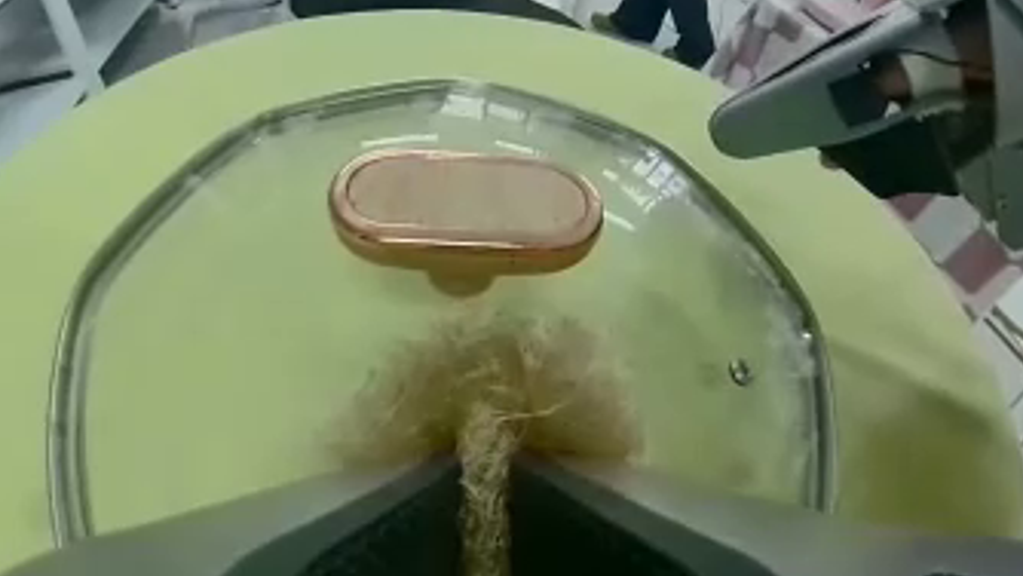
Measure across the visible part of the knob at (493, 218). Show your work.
Real size ≈ 7.1 cm
Opposite edges: (331, 214), (600, 222)
Size in the image = sqrt((600 - 331)^2 + (222 - 214)^2) = 269 px
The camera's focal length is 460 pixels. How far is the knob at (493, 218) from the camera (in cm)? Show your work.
Distance from the camera = focal length * real size / size in the image = 460 * 7.1 / 269 = 12.1 cm
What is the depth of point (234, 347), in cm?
15.9
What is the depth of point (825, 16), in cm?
67.1
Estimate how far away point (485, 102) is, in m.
0.271
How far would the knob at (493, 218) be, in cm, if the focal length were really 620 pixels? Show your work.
Distance from the camera = focal length * real size / size in the image = 620 * 7.1 / 269 = 16.4 cm
